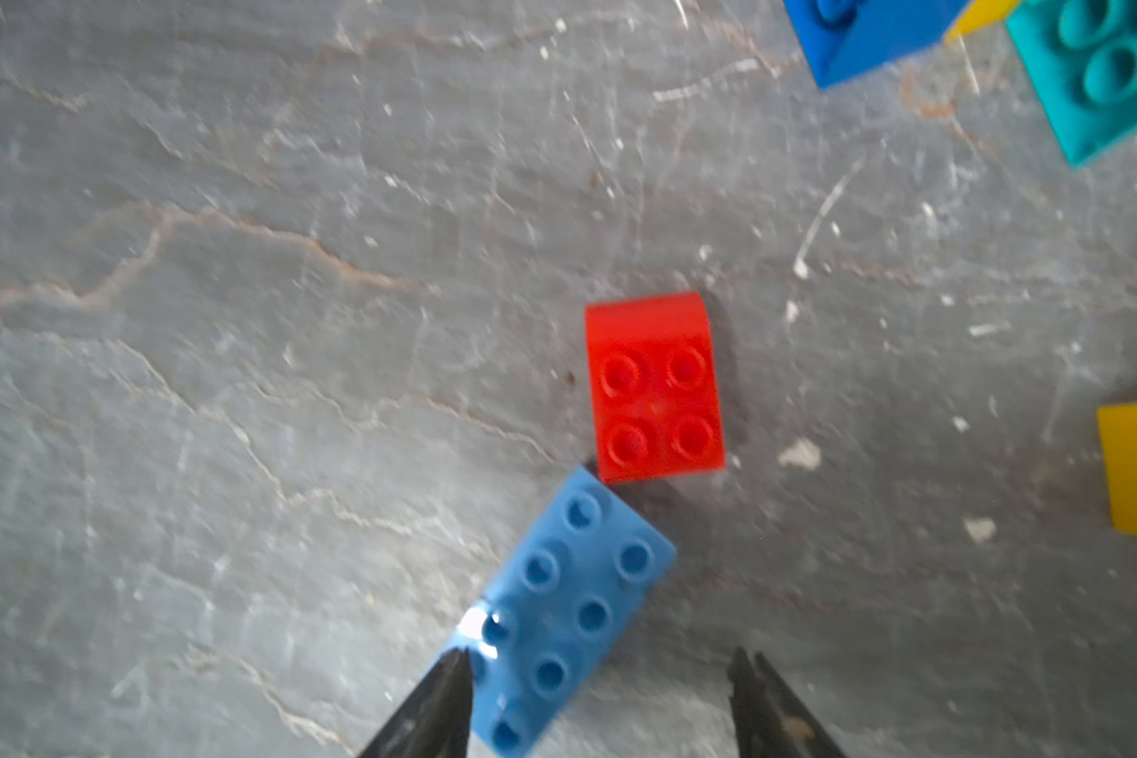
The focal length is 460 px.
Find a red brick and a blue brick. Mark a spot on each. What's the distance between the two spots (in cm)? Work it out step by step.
Red brick: pixel (655, 385), depth ≈ 11.3 cm
Blue brick: pixel (565, 610), depth ≈ 10.8 cm
Gap in the image plane ≈ 5.4 cm
Depth gap = 11.3 - 10.8 = 0.5 cm
Total distance = √(gap in the image plane² + depth gap²) = √(5.4² + 0.5²) = 5.4 cm
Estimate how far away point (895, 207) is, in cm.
13.2
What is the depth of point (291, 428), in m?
0.138
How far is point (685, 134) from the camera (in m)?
0.137
